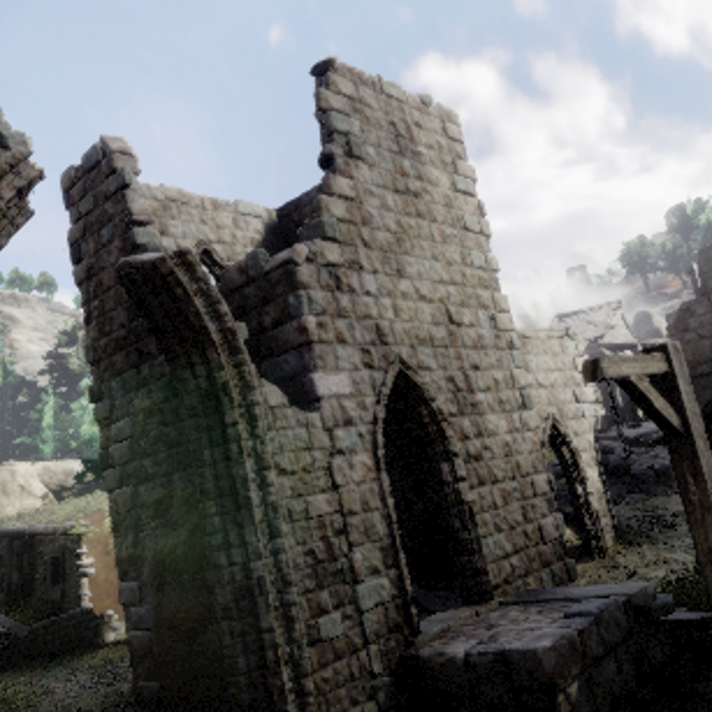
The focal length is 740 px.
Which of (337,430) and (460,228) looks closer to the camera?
(337,430)

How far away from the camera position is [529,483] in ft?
46.0

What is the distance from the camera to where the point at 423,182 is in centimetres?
1424

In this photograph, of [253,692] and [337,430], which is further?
[337,430]

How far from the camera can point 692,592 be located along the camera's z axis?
13743 mm

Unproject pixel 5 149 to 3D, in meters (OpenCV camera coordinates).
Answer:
(-3.77, -2.23, 8.02)

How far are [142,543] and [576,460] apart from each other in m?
10.4

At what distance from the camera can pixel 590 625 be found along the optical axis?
959 cm

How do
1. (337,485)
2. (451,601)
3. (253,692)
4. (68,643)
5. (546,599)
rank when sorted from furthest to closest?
(68,643) → (451,601) → (546,599) → (337,485) → (253,692)

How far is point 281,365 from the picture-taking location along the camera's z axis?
430 inches

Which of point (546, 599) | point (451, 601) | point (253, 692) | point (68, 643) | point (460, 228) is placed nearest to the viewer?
point (253, 692)

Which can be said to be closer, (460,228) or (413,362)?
(413,362)

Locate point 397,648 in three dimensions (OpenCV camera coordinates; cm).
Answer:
(57, 399, 1018)

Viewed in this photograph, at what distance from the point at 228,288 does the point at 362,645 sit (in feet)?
18.6

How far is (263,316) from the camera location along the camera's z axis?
1130 centimetres

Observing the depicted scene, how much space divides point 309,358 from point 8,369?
54.6m

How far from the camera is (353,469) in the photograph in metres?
10.6

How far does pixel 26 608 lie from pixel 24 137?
64.9 feet

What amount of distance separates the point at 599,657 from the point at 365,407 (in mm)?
4593

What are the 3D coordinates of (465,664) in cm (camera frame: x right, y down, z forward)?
(138, 388, 938)

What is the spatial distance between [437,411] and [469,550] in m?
2.32

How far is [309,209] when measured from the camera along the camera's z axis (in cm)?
1853

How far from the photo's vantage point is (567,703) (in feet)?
28.6
